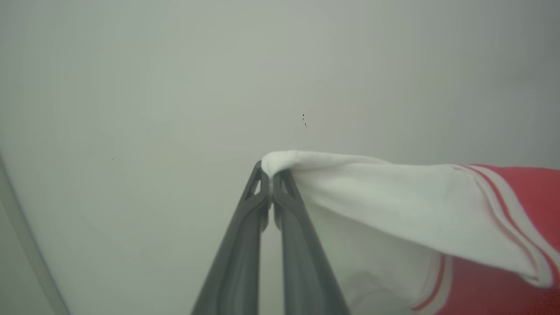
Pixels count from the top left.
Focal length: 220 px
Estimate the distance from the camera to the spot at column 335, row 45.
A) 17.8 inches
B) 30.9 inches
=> A)
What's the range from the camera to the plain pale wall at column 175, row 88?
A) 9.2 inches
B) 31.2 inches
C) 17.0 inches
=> C)
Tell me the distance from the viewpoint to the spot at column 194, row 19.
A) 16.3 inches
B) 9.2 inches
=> A)
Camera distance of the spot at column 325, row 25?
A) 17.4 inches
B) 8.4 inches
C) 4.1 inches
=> A)
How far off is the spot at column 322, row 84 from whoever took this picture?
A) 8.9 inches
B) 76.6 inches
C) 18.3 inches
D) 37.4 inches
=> C)
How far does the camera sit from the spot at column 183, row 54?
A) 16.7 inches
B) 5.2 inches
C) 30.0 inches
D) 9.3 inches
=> A)
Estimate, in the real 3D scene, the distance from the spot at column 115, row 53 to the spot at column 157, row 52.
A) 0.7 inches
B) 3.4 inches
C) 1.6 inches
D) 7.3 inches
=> B)
